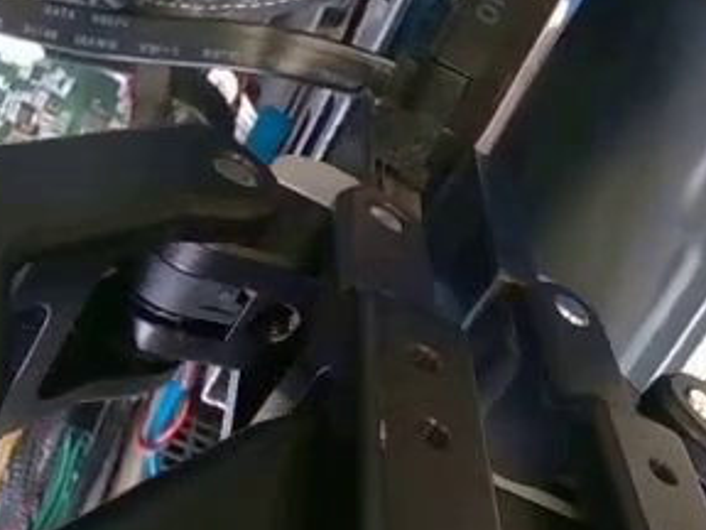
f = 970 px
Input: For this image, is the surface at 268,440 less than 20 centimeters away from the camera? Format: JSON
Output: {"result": true}
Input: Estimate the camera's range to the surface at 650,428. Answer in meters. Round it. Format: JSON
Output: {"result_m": 0.10}
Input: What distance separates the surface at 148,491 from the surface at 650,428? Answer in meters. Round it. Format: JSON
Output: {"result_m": 0.05}
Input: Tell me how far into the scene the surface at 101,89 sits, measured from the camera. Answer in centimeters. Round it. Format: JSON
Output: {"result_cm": 28}
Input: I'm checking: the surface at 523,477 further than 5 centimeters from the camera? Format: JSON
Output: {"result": true}
